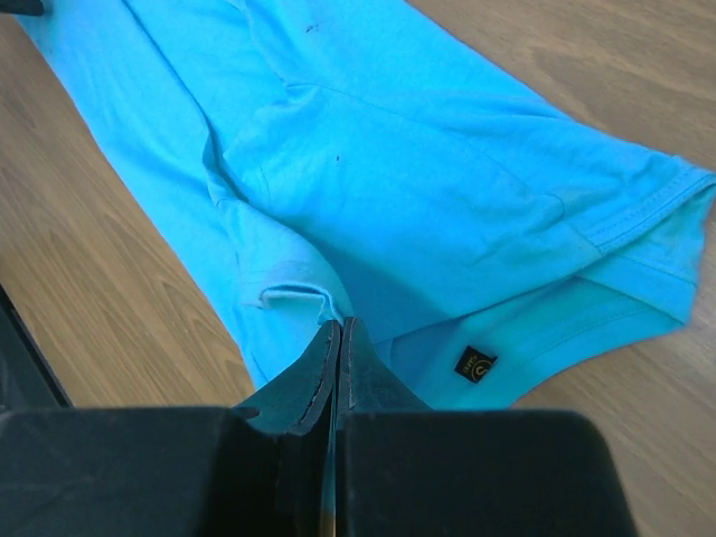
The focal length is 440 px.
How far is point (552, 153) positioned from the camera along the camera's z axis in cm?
21.6

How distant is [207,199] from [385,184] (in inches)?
5.66

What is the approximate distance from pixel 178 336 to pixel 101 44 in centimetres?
27.0

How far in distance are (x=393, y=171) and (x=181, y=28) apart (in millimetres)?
223

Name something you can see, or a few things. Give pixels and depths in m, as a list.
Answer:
- small dark label (476, 365): 0.238 m

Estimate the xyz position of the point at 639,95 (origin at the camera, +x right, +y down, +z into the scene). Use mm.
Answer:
(132, -83, 206)

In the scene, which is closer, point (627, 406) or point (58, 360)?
point (627, 406)

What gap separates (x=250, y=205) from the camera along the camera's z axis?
302 millimetres

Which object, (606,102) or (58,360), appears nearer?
(606,102)

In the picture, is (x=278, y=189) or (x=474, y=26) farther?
(x=278, y=189)

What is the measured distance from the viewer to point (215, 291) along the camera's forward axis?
0.331 m

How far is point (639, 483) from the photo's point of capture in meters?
0.211

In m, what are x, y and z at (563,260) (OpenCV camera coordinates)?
(0.095, -0.006, 0.207)

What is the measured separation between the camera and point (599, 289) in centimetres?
21.3

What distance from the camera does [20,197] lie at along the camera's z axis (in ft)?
1.533

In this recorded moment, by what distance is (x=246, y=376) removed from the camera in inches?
12.82

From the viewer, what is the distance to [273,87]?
0.990 feet

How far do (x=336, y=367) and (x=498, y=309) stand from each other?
0.152 meters
